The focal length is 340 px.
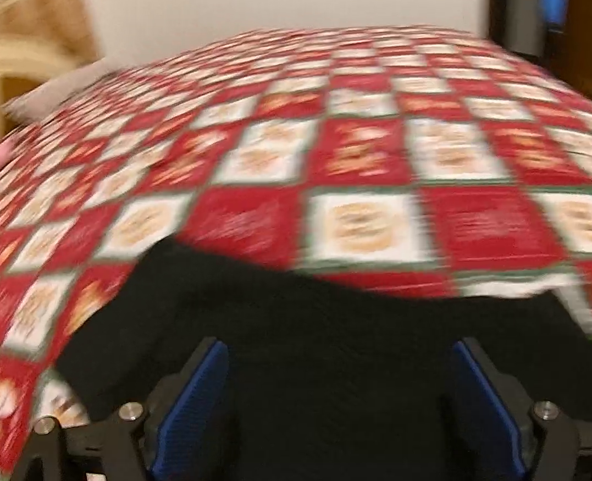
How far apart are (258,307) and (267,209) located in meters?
0.114

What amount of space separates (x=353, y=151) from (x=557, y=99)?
424 millimetres

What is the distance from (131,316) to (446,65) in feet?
2.191

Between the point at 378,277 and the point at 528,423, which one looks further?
the point at 378,277

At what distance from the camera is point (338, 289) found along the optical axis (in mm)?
179

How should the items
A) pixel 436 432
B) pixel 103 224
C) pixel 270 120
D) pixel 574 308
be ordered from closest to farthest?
pixel 436 432 → pixel 574 308 → pixel 103 224 → pixel 270 120

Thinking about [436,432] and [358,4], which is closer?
[436,432]

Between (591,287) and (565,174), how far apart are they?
6.02 inches

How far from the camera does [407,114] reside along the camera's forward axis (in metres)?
0.382

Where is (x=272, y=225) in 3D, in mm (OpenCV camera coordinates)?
(-18, -11, 257)

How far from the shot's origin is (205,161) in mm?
360

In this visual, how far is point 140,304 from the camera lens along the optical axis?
185 millimetres

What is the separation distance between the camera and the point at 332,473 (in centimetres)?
10.9

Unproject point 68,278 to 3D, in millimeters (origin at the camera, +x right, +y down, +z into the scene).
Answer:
(-207, 32, 252)

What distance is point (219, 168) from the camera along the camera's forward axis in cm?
34.0

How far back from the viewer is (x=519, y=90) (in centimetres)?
43.5

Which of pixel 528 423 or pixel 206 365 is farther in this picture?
pixel 206 365

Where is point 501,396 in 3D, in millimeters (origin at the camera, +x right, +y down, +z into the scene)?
(50, 39, 66)

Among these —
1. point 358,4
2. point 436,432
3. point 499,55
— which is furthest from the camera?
point 358,4

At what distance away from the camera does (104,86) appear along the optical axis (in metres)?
1.091

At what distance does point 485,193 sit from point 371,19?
210.2 cm

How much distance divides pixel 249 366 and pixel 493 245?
0.179 meters

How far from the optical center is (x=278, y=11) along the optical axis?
1.777 meters
